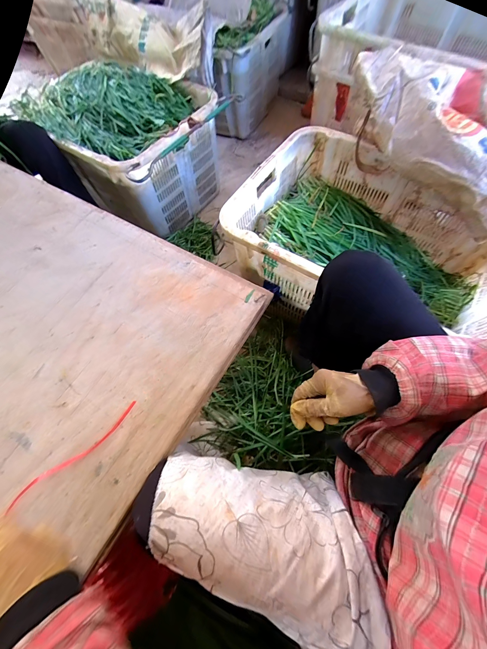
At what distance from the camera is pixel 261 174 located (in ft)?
2.204

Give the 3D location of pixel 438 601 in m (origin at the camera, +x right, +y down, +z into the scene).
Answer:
(0.155, 0.219, 0.202)

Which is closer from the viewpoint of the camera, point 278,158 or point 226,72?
point 278,158

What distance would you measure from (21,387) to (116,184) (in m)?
0.669

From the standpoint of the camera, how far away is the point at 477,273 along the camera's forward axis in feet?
2.391

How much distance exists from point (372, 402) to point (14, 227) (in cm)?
78.8

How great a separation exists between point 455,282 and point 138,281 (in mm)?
891

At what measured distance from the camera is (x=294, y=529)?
32.4 centimetres

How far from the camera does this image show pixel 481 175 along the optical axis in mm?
501

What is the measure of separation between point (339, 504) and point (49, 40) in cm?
225.9

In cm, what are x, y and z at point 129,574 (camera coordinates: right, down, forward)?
(-17.1, 37.4, 38.3)

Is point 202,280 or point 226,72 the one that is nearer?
point 202,280

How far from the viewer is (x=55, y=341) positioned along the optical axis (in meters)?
0.464

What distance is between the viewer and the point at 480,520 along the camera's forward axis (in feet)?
0.640

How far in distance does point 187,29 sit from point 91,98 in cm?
43.9

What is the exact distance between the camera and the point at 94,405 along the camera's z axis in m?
0.411

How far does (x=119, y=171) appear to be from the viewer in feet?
2.384

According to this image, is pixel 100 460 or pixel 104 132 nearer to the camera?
pixel 100 460

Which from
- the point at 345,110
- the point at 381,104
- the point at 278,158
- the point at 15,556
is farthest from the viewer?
the point at 345,110

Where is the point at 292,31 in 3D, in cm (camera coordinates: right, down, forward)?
(21.7, -130.0, 113.4)

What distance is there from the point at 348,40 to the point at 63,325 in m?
1.087

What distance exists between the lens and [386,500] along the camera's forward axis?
310mm

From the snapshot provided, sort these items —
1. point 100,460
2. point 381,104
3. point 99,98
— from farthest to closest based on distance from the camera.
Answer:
point 99,98, point 381,104, point 100,460
